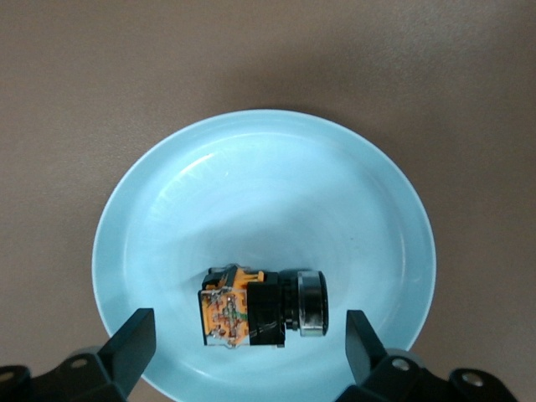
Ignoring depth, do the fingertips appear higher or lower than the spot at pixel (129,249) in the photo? In the photo, the fingertips appear lower than the spot at pixel (129,249).
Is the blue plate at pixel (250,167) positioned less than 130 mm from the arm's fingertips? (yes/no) Yes
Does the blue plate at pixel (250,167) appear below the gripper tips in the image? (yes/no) No.
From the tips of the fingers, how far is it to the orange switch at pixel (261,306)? My estimate: 1.1 cm.
